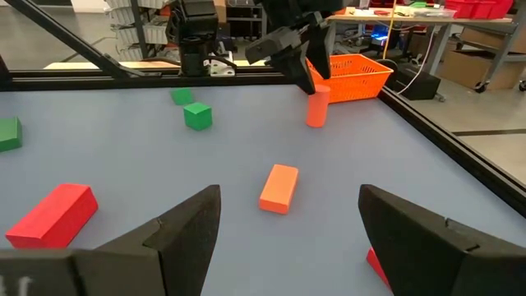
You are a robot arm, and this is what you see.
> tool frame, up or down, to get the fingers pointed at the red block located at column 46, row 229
Down
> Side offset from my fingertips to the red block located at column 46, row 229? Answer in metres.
Left 0.182 m
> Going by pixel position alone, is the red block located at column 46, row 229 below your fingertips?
Yes
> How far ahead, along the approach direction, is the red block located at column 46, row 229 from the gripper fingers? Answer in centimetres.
7.6 cm
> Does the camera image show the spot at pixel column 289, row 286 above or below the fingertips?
Below
